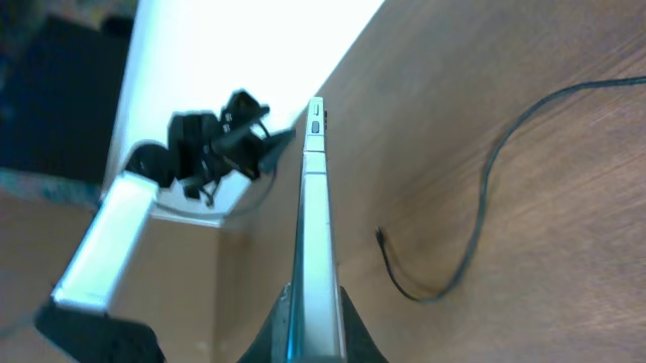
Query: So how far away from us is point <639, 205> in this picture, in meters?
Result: 0.247
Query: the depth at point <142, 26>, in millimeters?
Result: 606
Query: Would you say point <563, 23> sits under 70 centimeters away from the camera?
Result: yes
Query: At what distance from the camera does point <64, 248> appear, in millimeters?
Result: 957
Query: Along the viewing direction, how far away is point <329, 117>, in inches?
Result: 27.4
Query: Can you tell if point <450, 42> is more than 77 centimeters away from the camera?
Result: no
